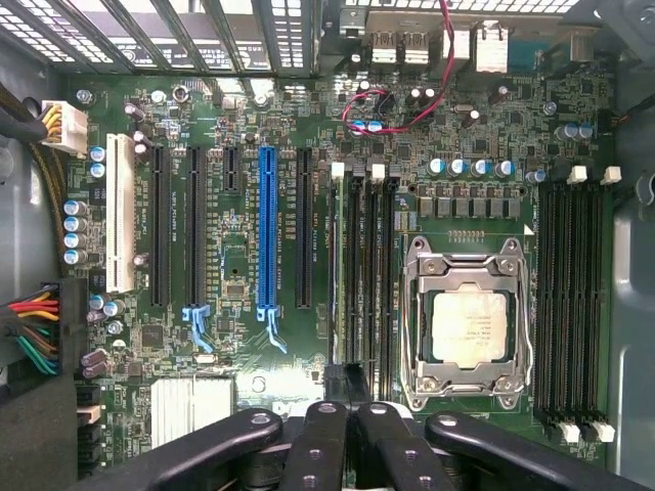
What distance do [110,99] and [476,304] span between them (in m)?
0.242

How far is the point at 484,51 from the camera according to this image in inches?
8.16

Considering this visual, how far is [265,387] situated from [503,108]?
21.7 centimetres

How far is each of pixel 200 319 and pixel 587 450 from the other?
247mm

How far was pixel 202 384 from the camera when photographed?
0.229 metres

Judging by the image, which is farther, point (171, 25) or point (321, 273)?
point (321, 273)

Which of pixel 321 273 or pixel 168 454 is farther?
pixel 321 273

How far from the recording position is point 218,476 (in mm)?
88

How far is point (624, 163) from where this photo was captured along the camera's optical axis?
0.775ft

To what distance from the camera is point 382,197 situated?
0.768 feet

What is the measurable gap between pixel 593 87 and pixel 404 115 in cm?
11.8

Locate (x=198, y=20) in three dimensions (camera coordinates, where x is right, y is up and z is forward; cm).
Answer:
(-5.7, 10.1, 17.6)

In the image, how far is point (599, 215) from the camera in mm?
238

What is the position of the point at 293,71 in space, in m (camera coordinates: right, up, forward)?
(-0.019, 0.101, 0.225)

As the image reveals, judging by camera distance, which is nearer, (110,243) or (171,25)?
(171,25)

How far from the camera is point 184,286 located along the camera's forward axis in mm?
230

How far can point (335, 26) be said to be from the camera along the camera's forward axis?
0.210m

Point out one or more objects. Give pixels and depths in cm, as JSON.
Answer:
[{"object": "ram", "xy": [342, 276], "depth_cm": 23.2}, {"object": "processor socket", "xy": [469, 322], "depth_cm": 23.3}]
